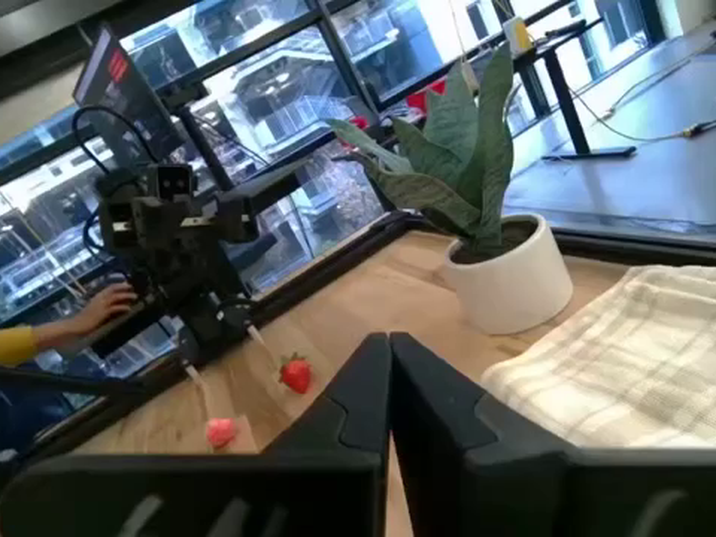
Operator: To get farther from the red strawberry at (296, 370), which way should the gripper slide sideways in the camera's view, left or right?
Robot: right
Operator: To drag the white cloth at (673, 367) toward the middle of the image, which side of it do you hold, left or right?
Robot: left
